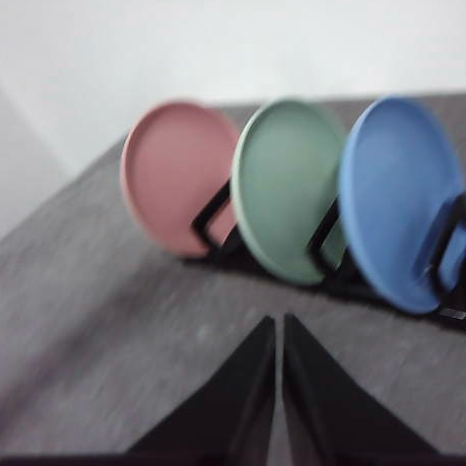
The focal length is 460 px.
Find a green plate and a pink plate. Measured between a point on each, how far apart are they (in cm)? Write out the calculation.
Green plate: pixel (287, 151), depth ≈ 49.0 cm
Pink plate: pixel (178, 151), depth ≈ 58.5 cm
Offset across the image ≈ 13.9 cm
Depth offset = 58.5 - 49.0 = 9.5 cm
Total distance = √(offset across the image² + depth offset²) = √(13.9² + 9.5²) = 16.8 cm
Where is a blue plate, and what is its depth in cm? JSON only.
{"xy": [401, 177], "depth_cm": 44.1}
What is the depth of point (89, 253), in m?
0.729
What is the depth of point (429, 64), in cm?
72.4
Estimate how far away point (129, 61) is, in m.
1.071
